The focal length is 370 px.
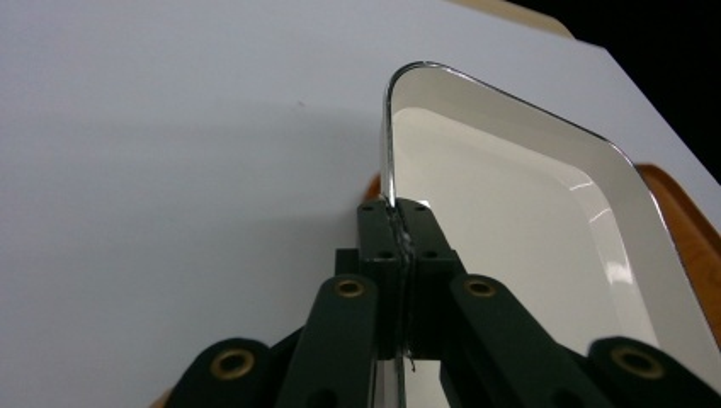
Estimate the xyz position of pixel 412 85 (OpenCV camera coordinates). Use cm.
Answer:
(2.3, -5.2, 16.2)

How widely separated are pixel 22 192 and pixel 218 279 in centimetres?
7.5

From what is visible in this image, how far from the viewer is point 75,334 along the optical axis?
0.387 feet

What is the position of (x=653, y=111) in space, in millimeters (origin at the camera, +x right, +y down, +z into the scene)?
(433, -138, 541)

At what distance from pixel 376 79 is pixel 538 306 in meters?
0.189

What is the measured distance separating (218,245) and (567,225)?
16.5cm

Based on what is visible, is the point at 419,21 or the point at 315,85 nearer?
the point at 315,85

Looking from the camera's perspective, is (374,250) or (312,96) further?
(312,96)

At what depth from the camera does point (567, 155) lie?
0.638 ft

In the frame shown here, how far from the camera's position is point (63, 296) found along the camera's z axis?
122mm

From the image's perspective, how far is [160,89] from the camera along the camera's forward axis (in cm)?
18.0

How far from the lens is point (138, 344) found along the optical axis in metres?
0.124

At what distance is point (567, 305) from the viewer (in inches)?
6.36

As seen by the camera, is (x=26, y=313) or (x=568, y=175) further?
(x=568, y=175)

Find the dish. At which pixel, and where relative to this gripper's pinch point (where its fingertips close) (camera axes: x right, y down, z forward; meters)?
[510,221], offset (0.059, 0.001, 0.056)

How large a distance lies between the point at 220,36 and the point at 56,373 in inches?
7.28

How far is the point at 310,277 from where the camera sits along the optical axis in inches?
6.54

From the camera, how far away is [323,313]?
0.062 meters
